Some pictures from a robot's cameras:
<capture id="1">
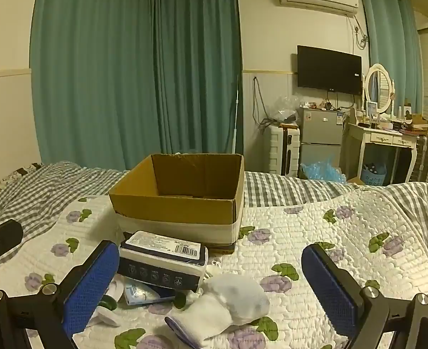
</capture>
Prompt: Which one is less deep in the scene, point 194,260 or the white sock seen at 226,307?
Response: The white sock seen at 226,307.

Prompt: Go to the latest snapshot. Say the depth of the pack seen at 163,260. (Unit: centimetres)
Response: ~24.5 cm.

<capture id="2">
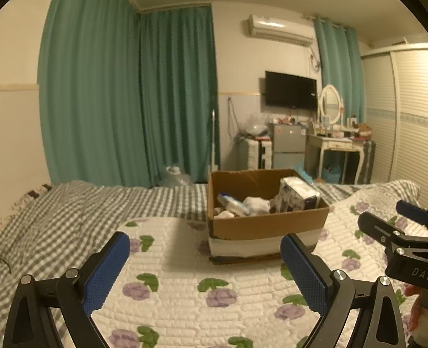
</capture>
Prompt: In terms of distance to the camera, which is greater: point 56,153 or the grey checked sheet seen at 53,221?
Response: Point 56,153.

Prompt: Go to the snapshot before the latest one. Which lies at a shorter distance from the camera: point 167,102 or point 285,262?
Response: Point 285,262.

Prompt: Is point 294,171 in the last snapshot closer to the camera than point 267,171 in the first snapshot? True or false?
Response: True.

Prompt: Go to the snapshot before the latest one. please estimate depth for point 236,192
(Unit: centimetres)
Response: ~33.4 cm.

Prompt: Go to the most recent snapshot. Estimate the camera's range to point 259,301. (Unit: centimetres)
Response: ~23.7 cm.

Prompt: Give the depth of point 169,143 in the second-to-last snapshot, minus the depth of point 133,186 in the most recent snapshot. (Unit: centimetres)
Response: 63.9 cm.

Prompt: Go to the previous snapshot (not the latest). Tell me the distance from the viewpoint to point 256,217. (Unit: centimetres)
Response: ~44.9 cm.

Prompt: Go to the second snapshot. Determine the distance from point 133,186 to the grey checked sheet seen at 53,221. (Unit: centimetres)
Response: ~145.8 cm.

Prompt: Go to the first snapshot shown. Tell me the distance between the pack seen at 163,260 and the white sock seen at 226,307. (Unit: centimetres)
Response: ~9.3 cm.

